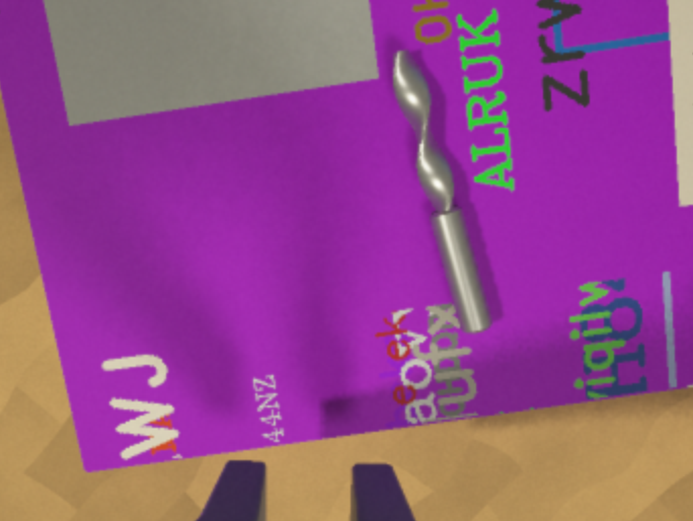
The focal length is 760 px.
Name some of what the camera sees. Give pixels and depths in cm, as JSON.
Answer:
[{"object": "book", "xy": [562, 57], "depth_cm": 18.2}]

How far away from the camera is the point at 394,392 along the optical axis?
0.192 m

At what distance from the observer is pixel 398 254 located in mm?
187

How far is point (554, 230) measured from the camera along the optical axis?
0.188m

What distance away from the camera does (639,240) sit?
0.620 ft

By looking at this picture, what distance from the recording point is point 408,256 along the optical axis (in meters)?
0.187

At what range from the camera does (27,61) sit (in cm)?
17.7

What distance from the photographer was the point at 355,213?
185 mm

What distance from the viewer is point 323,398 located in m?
0.191
